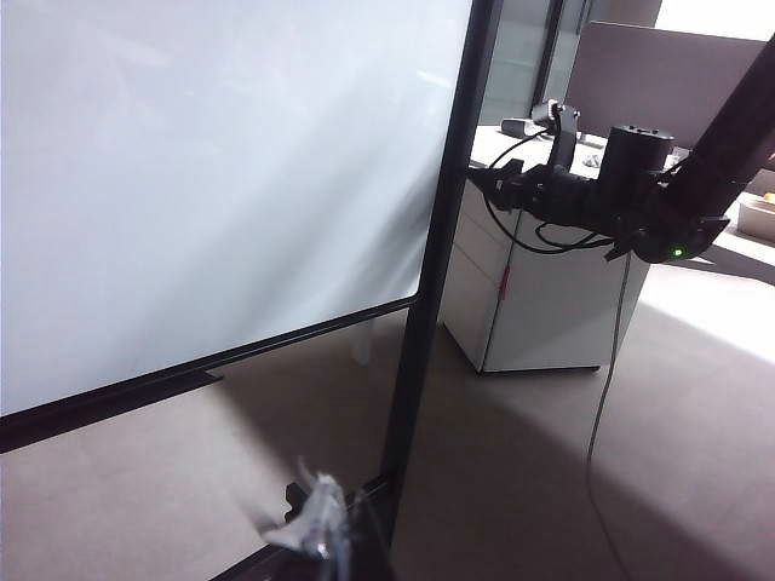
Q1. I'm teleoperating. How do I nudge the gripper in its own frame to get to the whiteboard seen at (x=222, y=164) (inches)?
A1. 5.7 inches to the left, then 2.1 inches down, then 15.7 inches forward

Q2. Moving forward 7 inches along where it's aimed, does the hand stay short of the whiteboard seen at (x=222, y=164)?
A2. Yes

